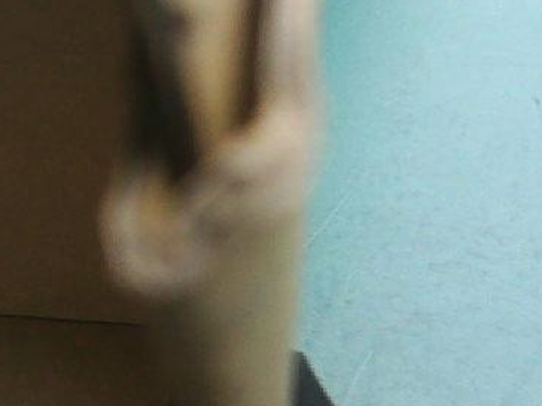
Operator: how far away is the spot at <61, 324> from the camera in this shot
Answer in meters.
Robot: 0.243
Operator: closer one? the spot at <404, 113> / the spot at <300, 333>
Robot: spot at <300, 333>
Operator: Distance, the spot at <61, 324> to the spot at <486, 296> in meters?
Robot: 0.142
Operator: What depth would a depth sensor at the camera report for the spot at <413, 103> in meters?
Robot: 0.297
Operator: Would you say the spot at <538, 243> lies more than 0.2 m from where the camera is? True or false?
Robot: True.
